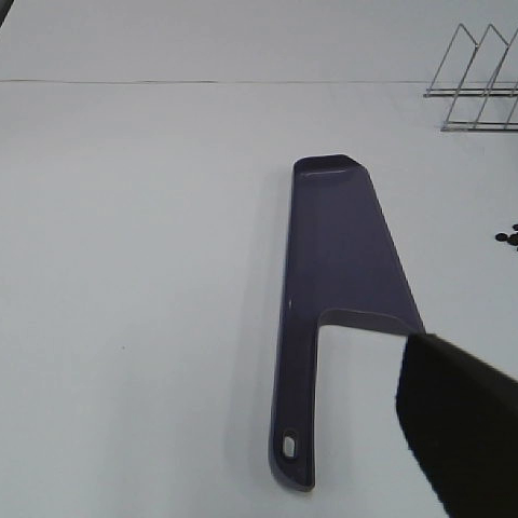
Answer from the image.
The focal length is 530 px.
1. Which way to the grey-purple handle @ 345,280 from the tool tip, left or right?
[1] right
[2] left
[1] right
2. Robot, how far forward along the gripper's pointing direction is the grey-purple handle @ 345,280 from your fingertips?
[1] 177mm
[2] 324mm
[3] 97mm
[2] 324mm
